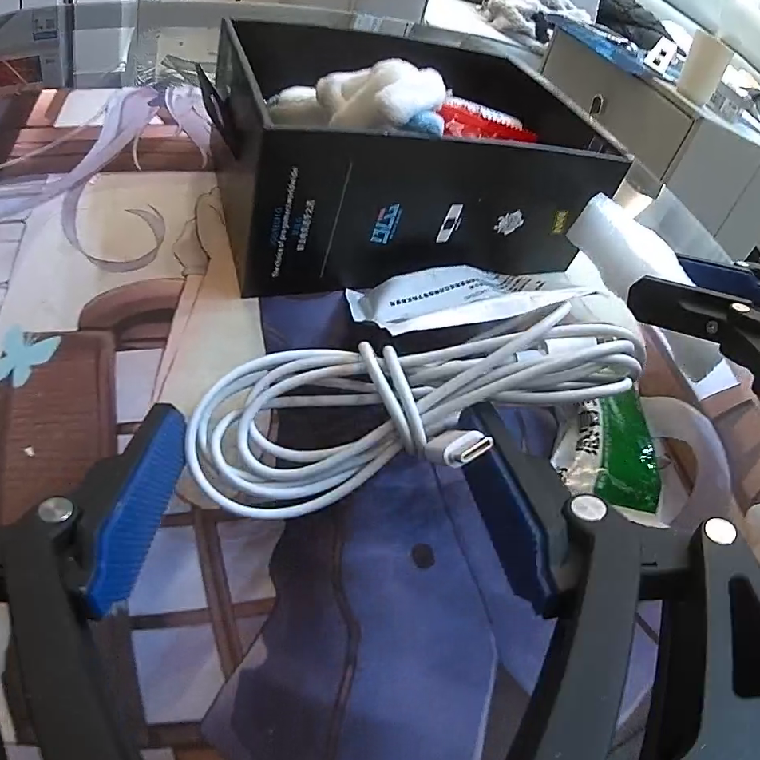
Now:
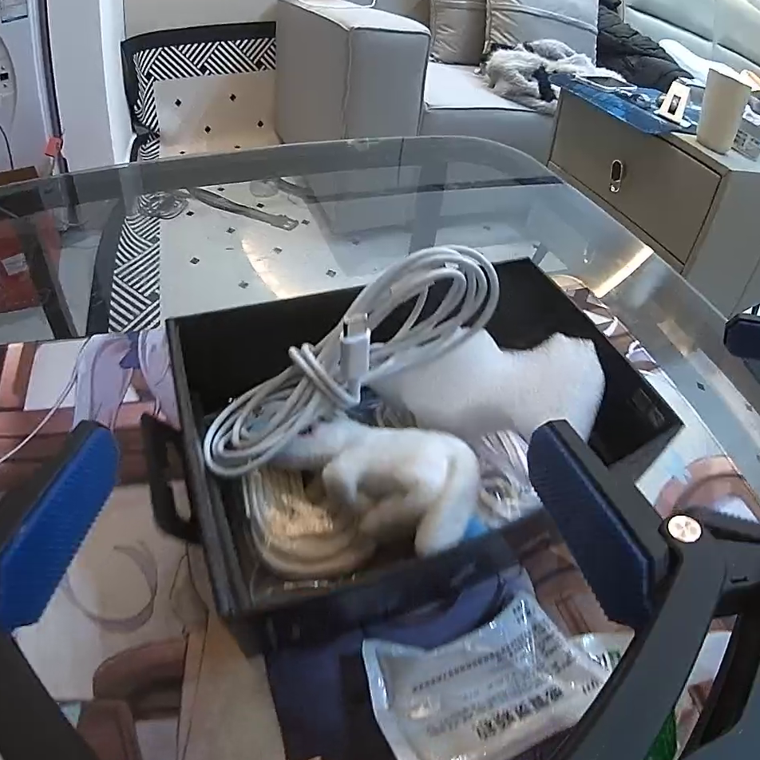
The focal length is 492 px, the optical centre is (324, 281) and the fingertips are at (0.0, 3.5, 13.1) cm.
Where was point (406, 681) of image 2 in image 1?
[385, 298]
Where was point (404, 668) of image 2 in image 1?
[383, 292]
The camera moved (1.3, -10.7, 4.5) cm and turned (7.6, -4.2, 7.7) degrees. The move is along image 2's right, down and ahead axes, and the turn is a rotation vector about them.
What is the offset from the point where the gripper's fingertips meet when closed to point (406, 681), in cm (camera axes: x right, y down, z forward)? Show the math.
Match in image 1: (385, 298)
Lens distortion: too large to triangulate
Estimated depth ≈ 12.7 cm
Right of the camera ≈ 2.9 cm
Down from the camera ≈ 13.9 cm
From the fingertips = (right, down, depth) - fingertips = (2.9, 13.9, 12.7) - (0.0, 3.5, 13.1) = (2.9, 10.4, -0.4) cm
Between the fingers? no
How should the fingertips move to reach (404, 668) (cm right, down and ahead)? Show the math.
Match in image 1: (383, 292)
Lens distortion: too large to triangulate
Estimated depth ≈ 13.2 cm
Right of the camera ≈ 2.8 cm
Down from the camera ≈ 13.7 cm
From the fingertips = (right, down, depth) - fingertips = (2.8, 13.7, 13.2) - (0.0, 3.5, 13.1) = (2.8, 10.2, 0.1) cm
Between the fingers? no
